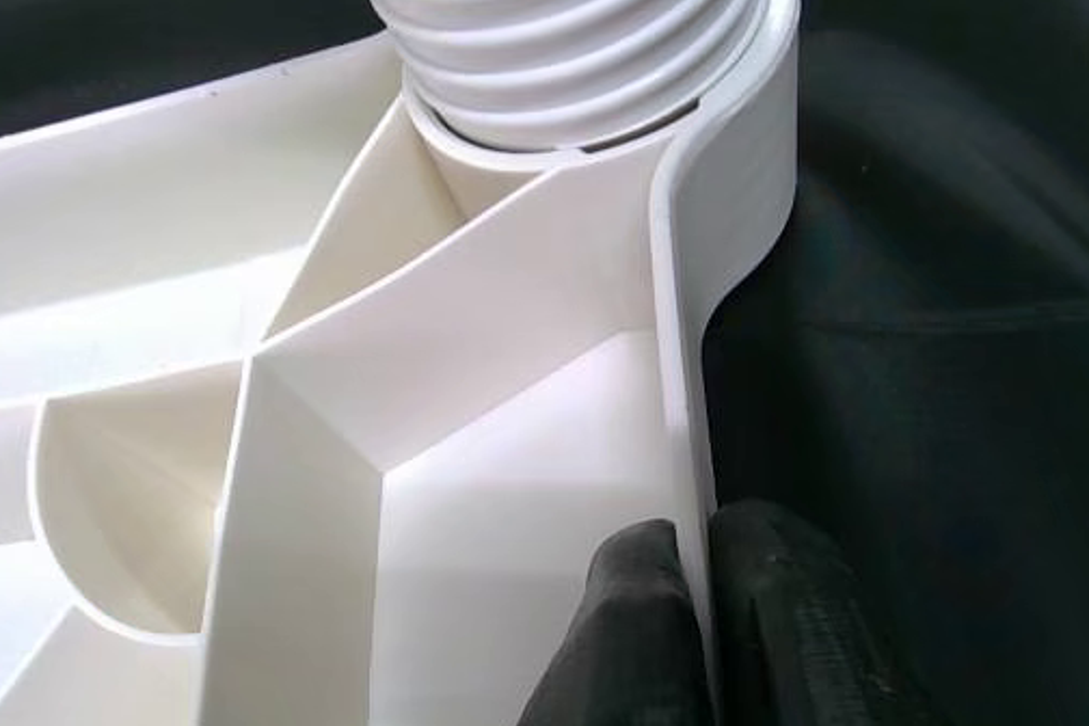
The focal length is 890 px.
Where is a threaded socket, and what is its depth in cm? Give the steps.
Location: (580, 65)
Edges: (405, 65), (727, 65)
Size in the image = 727 - 405 = 322 px
Real size ≈ 4.3 cm
Distance from the camera = focal length * real size / size in the image = 890 * 4.3 / 322 = 11.9 cm
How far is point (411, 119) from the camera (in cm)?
13.9
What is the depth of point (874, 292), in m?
0.14
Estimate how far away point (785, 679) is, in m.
0.06
